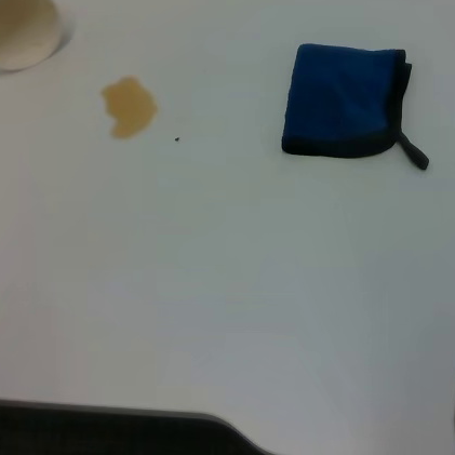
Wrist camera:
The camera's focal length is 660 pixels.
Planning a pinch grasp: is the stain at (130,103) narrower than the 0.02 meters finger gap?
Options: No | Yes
No
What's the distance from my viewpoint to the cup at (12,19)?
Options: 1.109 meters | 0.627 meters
0.627 meters
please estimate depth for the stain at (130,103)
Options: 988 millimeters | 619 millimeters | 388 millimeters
619 millimeters
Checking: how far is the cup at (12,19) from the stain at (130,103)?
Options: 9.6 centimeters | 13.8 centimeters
13.8 centimeters
